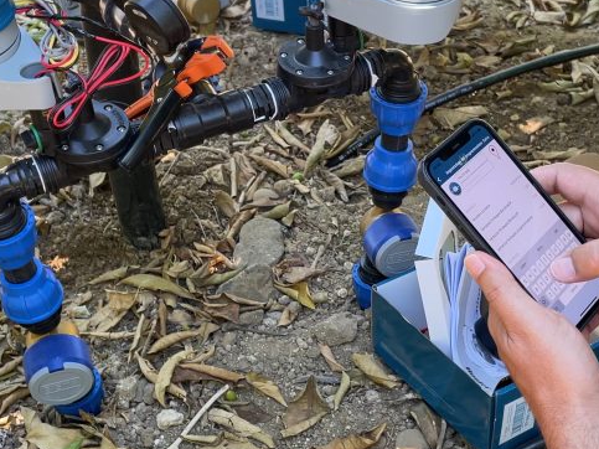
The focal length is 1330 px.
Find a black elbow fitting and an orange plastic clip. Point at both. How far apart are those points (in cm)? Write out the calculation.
Black elbow fitting: pixel (11, 192), depth: about 97.8 cm
Orange plastic clip: pixel (192, 71), depth: about 97.7 cm
Offset across the image: about 16.1 cm
Depth offset = 97.8 - 97.7 = 0.1 cm
Distance = sqrt(offset across the image^2 + depth offset^2) = sqrt(16.1^2 + 0.1^2) = 16.1 cm
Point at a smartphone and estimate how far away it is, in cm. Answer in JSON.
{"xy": [510, 216], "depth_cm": 94.6}
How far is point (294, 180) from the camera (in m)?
1.38
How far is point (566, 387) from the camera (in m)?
0.84
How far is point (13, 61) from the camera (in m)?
0.96
